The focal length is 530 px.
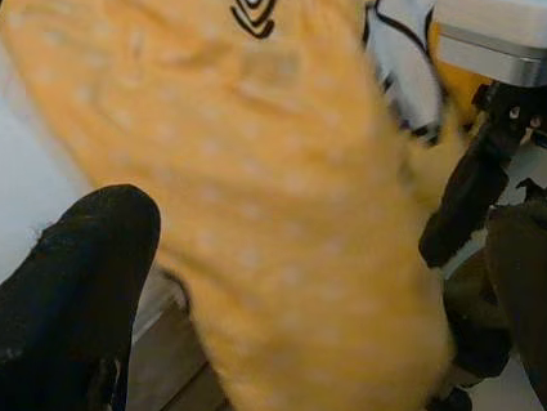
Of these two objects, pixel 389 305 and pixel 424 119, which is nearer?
pixel 389 305

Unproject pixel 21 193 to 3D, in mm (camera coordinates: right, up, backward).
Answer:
(-138, 6, -287)

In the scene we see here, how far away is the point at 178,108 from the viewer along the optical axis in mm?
309

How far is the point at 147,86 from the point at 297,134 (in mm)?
95

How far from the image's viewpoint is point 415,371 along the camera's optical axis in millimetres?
336

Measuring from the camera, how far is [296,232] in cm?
31.1

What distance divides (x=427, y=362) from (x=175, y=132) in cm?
21.5

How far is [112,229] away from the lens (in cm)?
8.1

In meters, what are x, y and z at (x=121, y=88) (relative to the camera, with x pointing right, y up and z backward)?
(-0.088, 0.068, -0.304)

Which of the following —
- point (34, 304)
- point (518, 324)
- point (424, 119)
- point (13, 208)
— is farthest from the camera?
point (424, 119)

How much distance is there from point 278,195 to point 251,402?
12.3 centimetres

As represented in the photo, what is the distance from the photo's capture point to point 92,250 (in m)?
0.074

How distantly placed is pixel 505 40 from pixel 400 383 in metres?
0.229

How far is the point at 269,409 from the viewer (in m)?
0.317

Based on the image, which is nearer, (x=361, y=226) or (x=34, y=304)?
(x=34, y=304)

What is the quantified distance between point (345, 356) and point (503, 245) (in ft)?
0.764

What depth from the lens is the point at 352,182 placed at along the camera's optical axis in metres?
0.319

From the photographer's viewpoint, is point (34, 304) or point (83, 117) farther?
point (83, 117)

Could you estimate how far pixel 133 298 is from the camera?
89 millimetres

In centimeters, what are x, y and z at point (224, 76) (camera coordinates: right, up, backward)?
(-2.9, 7.7, -31.4)

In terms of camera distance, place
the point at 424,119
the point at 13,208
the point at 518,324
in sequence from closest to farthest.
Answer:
the point at 518,324 → the point at 13,208 → the point at 424,119

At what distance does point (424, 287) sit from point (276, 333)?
0.102 metres

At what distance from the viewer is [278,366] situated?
1.020ft
